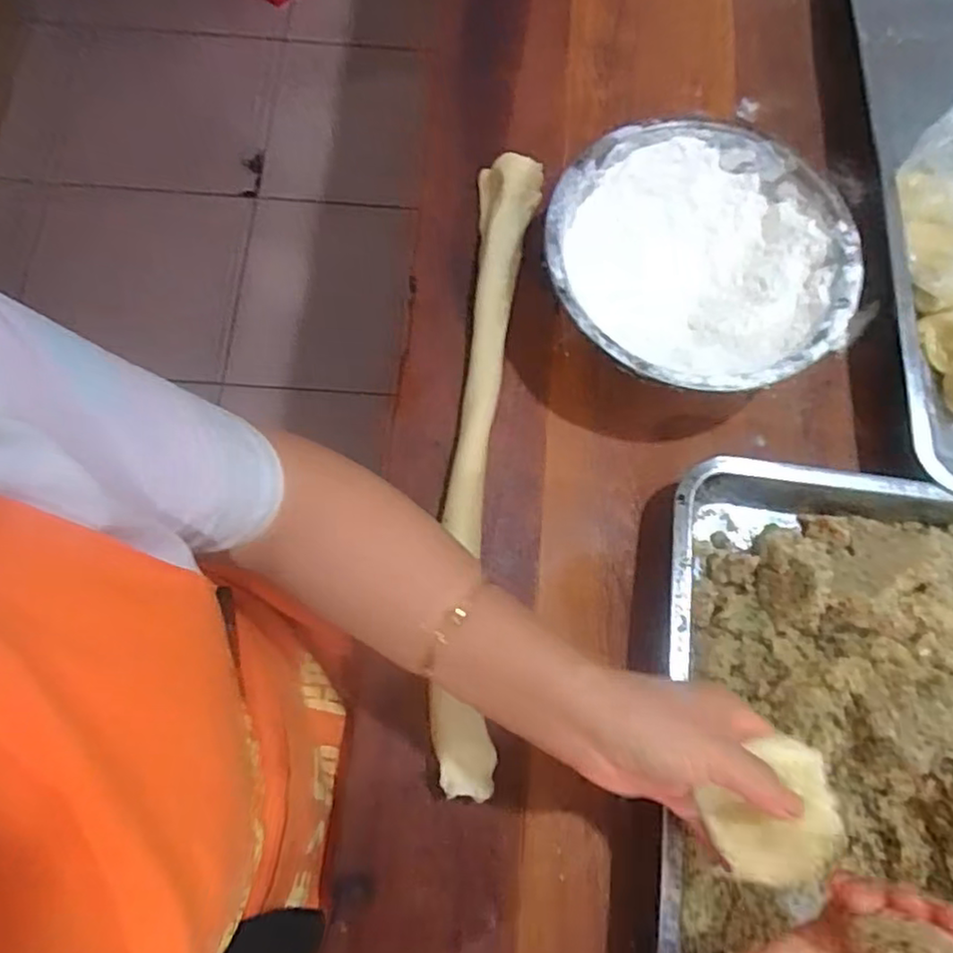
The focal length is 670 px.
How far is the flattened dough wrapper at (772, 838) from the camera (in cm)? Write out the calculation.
Endpoints: (748, 742), (798, 887)
Actual size ≈ 8.0 cm
Apparent size = √((798 − 748)² + (887 − 742)²) = 153 px
Depth = focal length × actual size ÷ apparent size = 670 × 8.0 ÷ 153 = 35.0 cm
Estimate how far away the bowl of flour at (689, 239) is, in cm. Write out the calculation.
Endpoints: (545, 255), (863, 255)
Actual size ≈ 24.4 cm
Apparent size = 863 − 545 = 318 px
Depth = focal length × actual size ÷ apparent size = 670 × 24.4 ÷ 318 = 51.4 cm
